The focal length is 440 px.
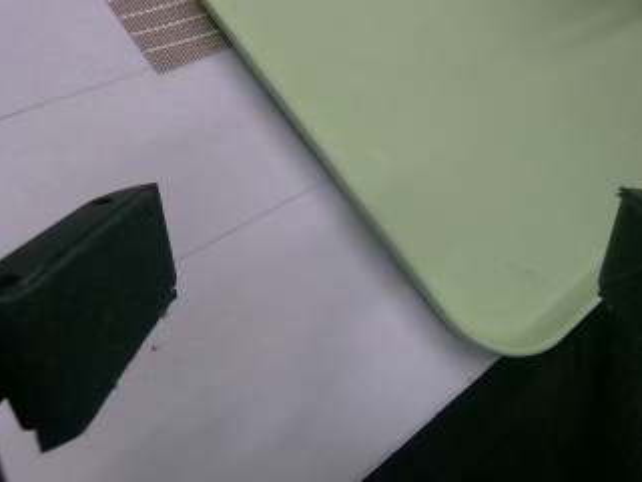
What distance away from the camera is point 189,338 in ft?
0.541

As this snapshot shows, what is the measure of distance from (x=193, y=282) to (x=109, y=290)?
0.336 feet

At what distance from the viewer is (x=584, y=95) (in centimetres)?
24.2

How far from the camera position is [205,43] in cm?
22.2

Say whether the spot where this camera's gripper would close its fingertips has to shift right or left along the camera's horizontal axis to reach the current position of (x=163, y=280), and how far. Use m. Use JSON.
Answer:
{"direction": "left", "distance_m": 0.044}

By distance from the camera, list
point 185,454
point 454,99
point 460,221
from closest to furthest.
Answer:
point 185,454 → point 460,221 → point 454,99

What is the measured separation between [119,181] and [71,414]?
5.46 inches

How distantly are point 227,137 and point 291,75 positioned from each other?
47mm

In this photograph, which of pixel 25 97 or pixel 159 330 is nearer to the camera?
pixel 159 330

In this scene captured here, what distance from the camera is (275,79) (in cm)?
21.5

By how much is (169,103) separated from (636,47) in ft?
0.950

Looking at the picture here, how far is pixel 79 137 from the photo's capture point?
19.2 cm

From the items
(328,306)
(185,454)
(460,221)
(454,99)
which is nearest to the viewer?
(185,454)

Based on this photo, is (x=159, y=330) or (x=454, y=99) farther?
(x=454, y=99)

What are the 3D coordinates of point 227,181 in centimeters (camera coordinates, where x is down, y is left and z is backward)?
(-2.6, 4.0, -19.3)

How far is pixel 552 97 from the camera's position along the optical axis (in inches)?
9.36

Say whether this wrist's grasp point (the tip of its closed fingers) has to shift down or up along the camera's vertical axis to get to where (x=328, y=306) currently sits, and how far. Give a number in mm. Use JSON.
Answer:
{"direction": "down", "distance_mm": 31}

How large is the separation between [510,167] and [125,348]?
0.645 feet

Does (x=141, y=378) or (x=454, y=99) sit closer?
(x=141, y=378)

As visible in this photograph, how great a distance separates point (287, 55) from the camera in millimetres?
222

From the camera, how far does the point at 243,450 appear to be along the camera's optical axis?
15.2 cm

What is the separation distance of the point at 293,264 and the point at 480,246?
0.085m

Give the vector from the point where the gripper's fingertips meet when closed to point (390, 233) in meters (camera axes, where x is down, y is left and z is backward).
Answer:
(0.002, -0.016, -0.075)

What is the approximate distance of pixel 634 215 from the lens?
0.236 feet

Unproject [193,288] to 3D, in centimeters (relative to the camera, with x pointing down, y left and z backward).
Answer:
(1.8, 4.9, -17.3)

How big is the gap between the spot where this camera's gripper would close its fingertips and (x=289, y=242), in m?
0.083

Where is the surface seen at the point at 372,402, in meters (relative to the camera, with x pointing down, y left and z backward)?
(0.061, -0.020, -0.163)
